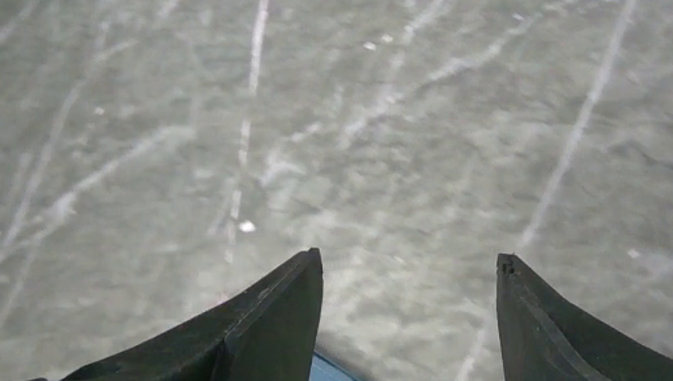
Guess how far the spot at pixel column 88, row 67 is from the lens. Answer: 15.4 inches, roughly.
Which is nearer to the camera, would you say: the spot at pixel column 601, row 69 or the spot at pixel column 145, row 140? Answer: The closer one is the spot at pixel column 601, row 69.
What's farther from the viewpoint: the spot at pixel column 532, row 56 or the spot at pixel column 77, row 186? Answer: It would be the spot at pixel column 77, row 186.
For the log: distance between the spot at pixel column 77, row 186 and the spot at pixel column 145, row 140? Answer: Looks like 2.0 inches.
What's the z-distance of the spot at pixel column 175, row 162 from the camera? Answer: Estimated at 13.9 inches.
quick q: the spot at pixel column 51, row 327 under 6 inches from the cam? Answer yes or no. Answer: No.
